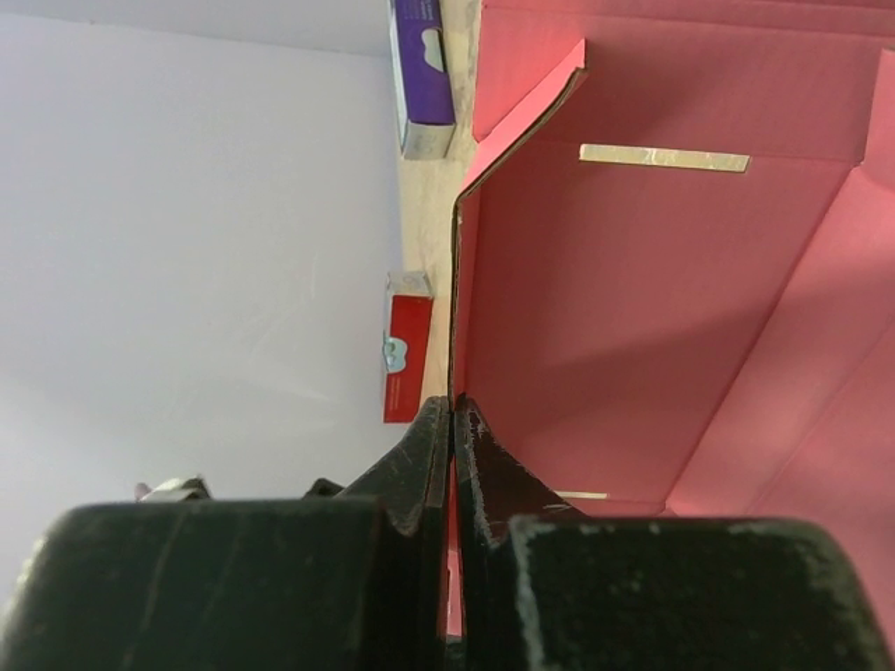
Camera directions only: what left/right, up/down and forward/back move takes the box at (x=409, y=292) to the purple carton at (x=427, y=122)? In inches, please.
right by 0.9 in, up by 5.1 in, back by 4.1 in
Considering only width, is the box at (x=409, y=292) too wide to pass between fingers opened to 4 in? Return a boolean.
false
